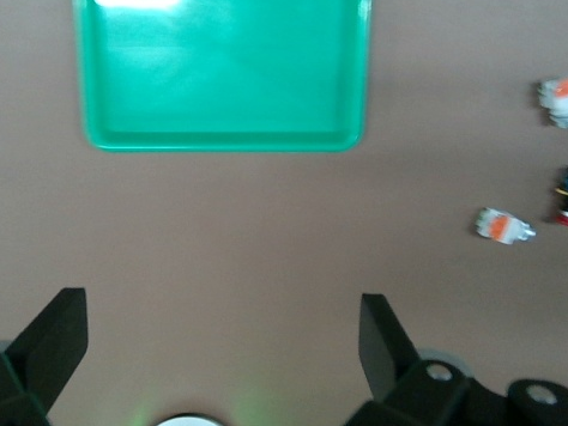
Question: Sideways and up-down adjustment to point the claw at the green tray at (223, 41)?
A: right by 2.6 centimetres, down by 15.3 centimetres
B: left by 2.6 centimetres, down by 15.3 centimetres
C: left by 2.6 centimetres, up by 15.3 centimetres
D: right by 2.6 centimetres, up by 15.3 centimetres
Answer: C

Question: what's the forward distance to the green tray at (223, 41) from the fingertips along the gripper's axis
A: 41.7 centimetres
B: 23.5 centimetres
Answer: A

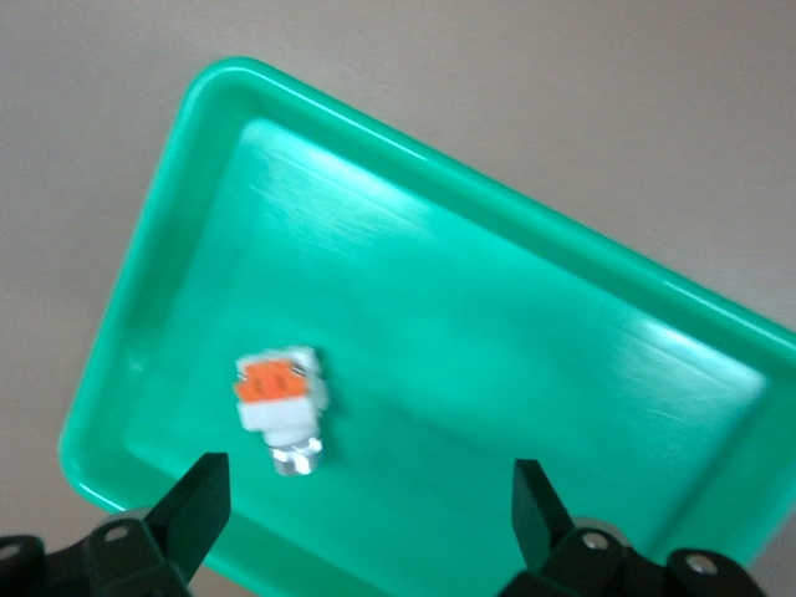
Question: Sideways and up-down adjustment to point the claw at the green tray at (488, 335)?
A: left by 5.4 centimetres, down by 3.9 centimetres
B: left by 5.4 centimetres, up by 3.9 centimetres
C: right by 5.4 centimetres, up by 3.9 centimetres
D: right by 5.4 centimetres, down by 3.9 centimetres
Answer: C

Question: what's the forward distance to the green tray at (488, 335) from the fingertips along the gripper's axis
A: 4.1 centimetres
B: 1.9 centimetres
C: 8.6 centimetres
D: 0.9 centimetres
Answer: C

